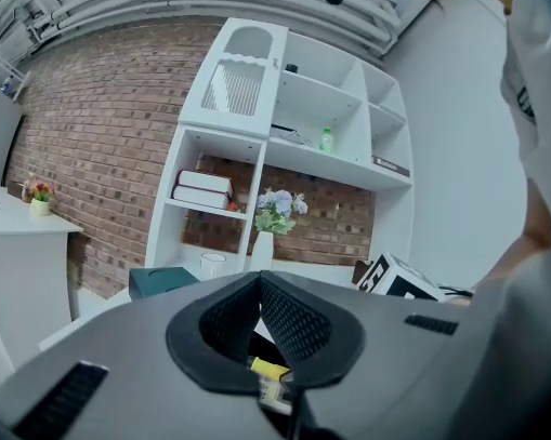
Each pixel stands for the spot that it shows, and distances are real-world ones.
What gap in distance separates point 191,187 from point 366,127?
2.350ft

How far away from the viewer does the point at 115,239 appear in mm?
626

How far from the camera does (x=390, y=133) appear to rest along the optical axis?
28.66 inches

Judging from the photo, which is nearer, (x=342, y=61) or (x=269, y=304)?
(x=269, y=304)

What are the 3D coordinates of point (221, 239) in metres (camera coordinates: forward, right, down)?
(0.750, -0.254, 0.097)

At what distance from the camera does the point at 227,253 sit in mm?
714

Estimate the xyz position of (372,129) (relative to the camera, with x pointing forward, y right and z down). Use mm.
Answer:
(746, 549, -476)

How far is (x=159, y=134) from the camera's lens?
0.650 meters

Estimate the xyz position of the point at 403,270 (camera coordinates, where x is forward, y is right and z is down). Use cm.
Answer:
(12.5, 11.0, 4.7)

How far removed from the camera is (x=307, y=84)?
1.734 ft

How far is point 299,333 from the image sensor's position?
7.3cm

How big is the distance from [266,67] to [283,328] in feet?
2.335

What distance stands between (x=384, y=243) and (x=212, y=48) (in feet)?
3.886

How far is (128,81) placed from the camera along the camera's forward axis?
557 mm

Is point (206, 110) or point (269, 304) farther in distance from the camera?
point (206, 110)

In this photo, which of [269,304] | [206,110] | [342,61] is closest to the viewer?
[269,304]

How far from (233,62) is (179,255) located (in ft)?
2.682

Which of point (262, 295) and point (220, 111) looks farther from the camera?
point (220, 111)

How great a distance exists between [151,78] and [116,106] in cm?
28.4

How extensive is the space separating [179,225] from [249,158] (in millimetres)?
389

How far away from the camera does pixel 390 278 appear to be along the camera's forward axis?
127 mm

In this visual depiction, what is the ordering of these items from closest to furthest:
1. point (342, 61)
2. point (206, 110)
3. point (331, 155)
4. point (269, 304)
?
point (269, 304)
point (206, 110)
point (331, 155)
point (342, 61)

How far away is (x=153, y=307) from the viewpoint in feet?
0.189
